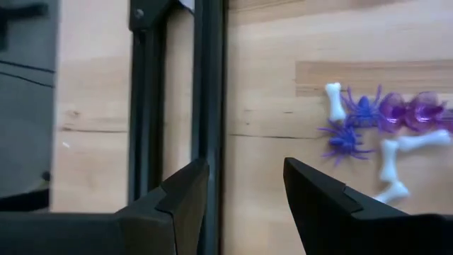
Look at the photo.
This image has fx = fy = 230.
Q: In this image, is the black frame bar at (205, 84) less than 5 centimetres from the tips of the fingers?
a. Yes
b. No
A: b.
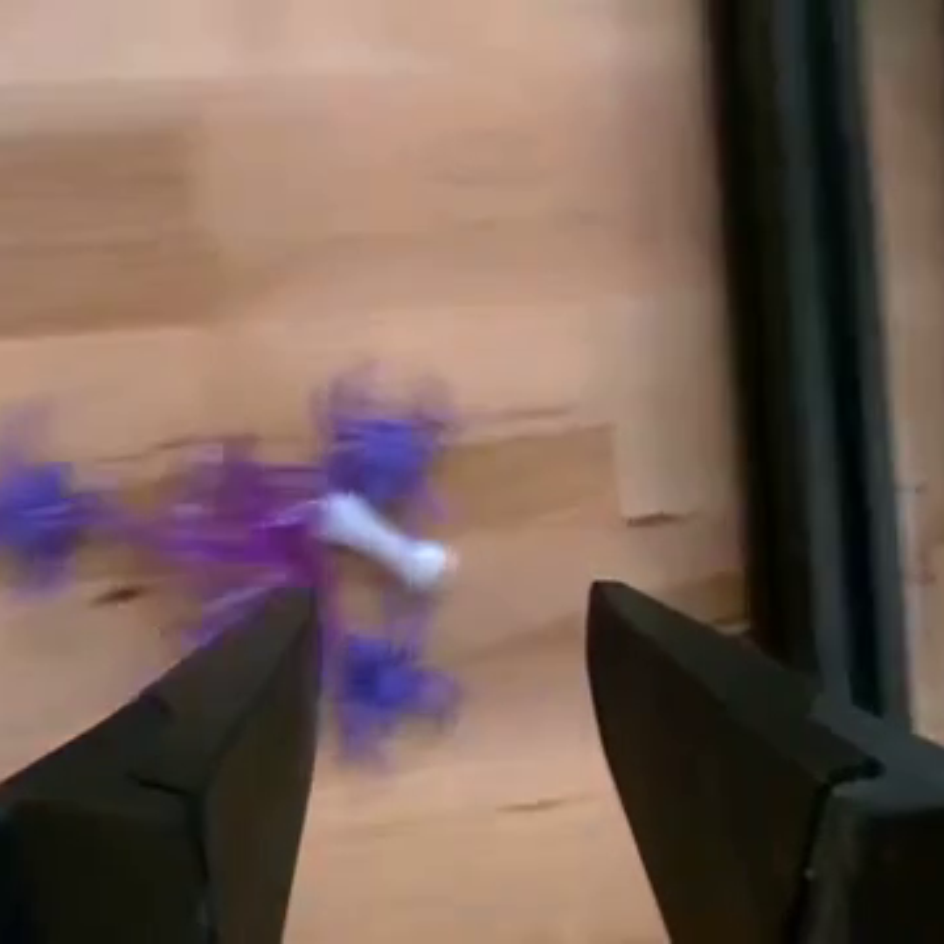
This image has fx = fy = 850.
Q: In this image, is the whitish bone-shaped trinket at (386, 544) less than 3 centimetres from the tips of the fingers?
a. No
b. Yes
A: a.
